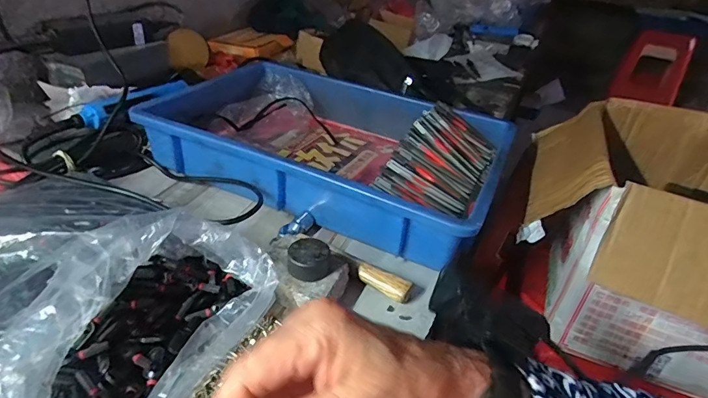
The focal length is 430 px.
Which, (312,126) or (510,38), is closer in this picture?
(312,126)

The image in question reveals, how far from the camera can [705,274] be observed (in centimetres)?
39.1

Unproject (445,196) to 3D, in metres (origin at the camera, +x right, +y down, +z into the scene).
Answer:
(0.106, -0.003, 0.498)

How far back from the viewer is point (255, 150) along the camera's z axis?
464 millimetres

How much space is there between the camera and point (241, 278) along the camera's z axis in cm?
37.4

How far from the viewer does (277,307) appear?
1.282 feet

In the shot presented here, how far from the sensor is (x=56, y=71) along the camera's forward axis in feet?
1.96

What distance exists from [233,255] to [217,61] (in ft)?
1.71

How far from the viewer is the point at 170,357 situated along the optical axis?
0.997 ft

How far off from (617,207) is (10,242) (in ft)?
1.78

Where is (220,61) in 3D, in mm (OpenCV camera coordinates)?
(-243, -251, 783)

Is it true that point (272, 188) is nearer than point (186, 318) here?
No

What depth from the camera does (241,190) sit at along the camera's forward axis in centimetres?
51.9

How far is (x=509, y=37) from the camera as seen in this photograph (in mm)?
1455

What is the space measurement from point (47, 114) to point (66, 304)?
0.37m

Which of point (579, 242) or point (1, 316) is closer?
point (1, 316)

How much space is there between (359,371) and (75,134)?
0.54m

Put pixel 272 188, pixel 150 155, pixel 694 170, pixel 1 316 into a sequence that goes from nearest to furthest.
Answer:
pixel 1 316 → pixel 272 188 → pixel 150 155 → pixel 694 170

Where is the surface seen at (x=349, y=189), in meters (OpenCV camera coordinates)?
(-0.004, -0.009, 0.431)

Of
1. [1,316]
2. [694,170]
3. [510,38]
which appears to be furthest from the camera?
[510,38]

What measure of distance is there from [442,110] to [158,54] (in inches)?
18.22

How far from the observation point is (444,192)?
501 mm

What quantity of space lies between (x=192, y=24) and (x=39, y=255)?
2.199 feet
